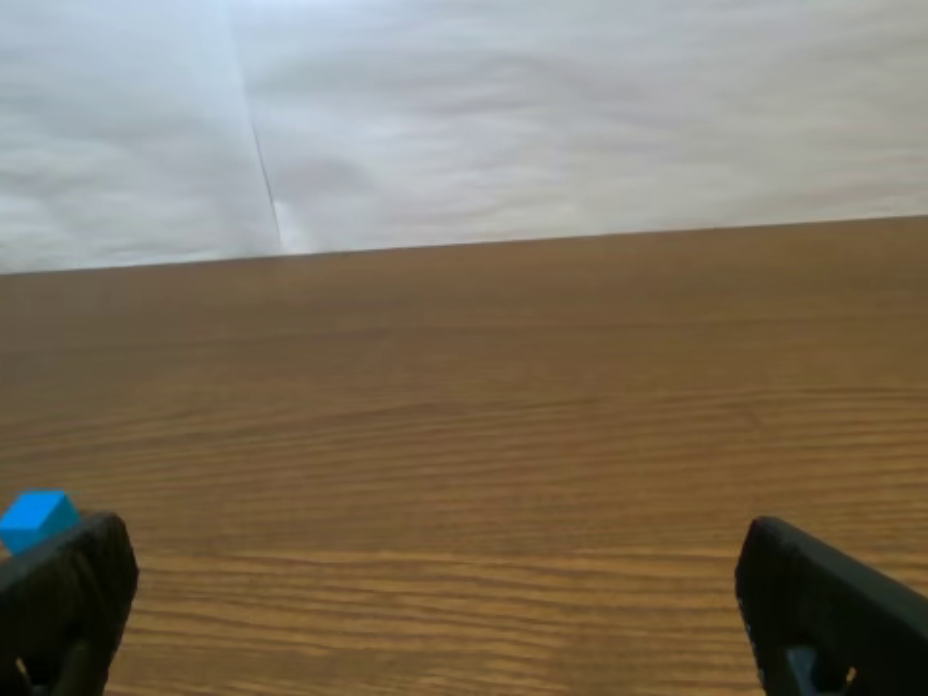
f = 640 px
Is the small blue cube at pixel (41,513) less than 100mm from the gripper's fingertips? No.
